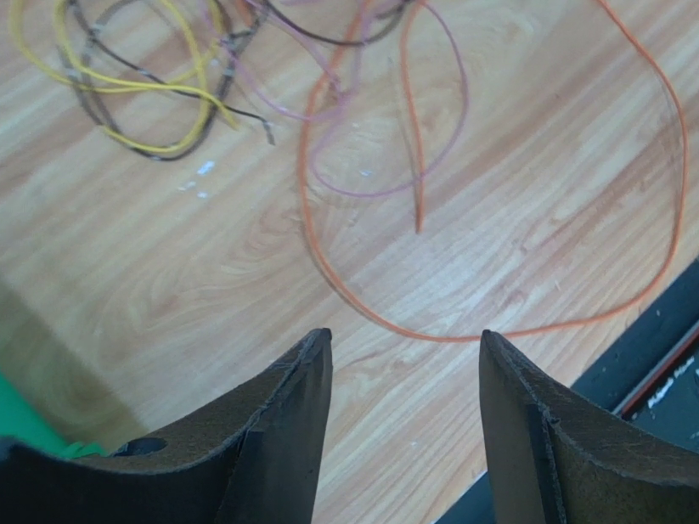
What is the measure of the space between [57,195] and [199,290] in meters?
0.078

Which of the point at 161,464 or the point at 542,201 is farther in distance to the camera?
the point at 542,201

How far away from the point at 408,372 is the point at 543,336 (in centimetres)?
7.7

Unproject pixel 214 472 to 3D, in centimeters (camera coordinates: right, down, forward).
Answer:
(-1.5, 2.3, 6.2)

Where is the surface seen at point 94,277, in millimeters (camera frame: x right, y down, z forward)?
(-118, 7, 270)

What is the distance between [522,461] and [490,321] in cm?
20.4

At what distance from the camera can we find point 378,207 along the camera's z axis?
0.943ft

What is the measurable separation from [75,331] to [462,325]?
187mm

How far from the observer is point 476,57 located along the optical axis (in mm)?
301

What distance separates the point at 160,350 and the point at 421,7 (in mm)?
224

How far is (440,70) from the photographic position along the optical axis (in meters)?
0.298

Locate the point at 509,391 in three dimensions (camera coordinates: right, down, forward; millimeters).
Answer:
(30, 25, 101)

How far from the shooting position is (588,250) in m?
0.297

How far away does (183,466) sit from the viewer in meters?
0.061

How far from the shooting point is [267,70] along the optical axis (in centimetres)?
28.8

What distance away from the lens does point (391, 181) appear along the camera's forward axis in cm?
28.9

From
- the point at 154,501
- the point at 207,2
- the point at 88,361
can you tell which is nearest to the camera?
the point at 154,501

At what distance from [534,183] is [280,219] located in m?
0.139

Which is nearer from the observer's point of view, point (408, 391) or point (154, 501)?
point (154, 501)

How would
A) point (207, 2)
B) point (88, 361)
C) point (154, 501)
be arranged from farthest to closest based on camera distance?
point (207, 2) → point (88, 361) → point (154, 501)

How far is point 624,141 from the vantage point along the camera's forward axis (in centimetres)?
30.6

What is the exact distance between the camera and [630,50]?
312mm

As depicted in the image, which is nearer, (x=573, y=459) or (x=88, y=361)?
(x=573, y=459)
